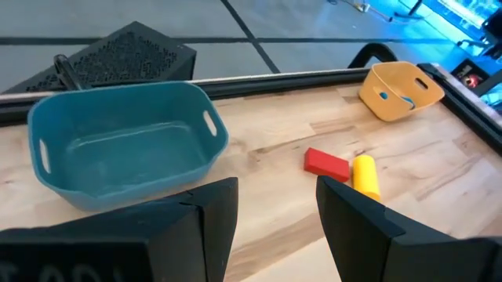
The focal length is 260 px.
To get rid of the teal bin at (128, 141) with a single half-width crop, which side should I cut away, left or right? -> left
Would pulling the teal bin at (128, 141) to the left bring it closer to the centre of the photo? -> no
